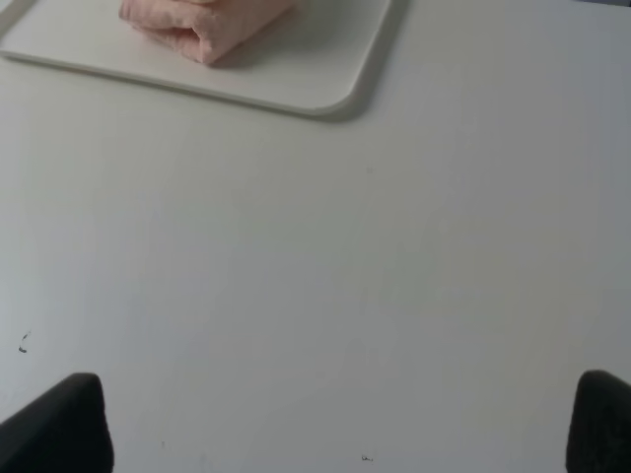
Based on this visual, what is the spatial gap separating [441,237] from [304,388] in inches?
5.81

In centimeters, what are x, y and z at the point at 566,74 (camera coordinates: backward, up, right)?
(-52.2, 14.5, 22.0)

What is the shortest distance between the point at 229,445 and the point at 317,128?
268 mm

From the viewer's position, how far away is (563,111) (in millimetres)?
496

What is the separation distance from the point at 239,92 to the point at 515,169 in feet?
0.806

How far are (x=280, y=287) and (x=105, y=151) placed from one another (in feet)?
0.661

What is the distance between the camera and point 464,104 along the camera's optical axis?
0.506m

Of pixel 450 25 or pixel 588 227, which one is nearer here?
pixel 588 227

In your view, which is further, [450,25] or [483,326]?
[450,25]

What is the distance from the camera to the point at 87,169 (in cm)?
48.2

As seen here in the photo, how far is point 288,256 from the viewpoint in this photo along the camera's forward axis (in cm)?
42.3

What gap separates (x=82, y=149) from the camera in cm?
49.6

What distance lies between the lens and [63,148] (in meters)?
0.497

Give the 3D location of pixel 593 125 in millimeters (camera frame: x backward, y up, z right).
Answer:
(-485, 93, 226)

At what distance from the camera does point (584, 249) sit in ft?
1.363

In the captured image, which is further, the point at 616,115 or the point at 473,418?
the point at 616,115

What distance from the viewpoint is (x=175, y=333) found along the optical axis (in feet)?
1.280
